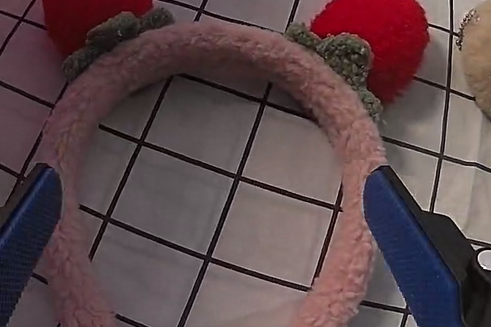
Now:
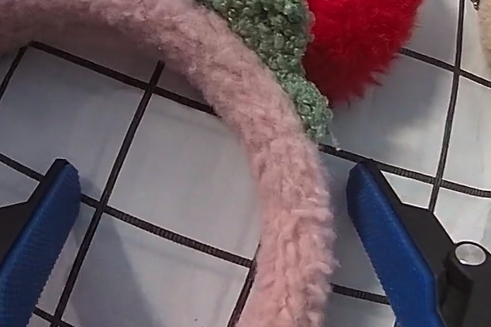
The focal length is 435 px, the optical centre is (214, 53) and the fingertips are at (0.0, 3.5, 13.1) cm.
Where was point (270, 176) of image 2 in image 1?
[353, 141]
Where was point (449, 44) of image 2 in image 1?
[443, 72]
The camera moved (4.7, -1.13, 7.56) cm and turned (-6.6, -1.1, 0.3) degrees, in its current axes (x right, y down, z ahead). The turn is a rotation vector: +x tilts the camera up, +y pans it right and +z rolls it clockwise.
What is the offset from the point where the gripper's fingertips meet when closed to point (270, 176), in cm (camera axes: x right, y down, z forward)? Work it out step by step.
In image 1: (353, 141)
Lens distortion: too large to triangulate
Depth ≈ 9.4 cm
Right of the camera ≈ 1.3 cm
Down from the camera ≈ 2.8 cm
Offset = (right, down, depth) - fingertips = (1.3, 2.8, 9.4) - (0.0, 3.5, 13.1) = (1.3, -0.7, -3.7) cm
Would closing now pinch that exact spot? maybe
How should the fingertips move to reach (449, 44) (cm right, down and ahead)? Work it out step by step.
In image 1: (443, 72)
Lens distortion: too large to triangulate
Depth ≈ 13.6 cm
Right of the camera ≈ 8.2 cm
Down from the camera ≈ -0.3 cm
Offset = (right, down, depth) - fingertips = (8.2, -0.3, 13.6) - (0.0, 3.5, 13.1) = (8.2, -3.8, 0.5) cm
Would closing now pinch that exact spot? no
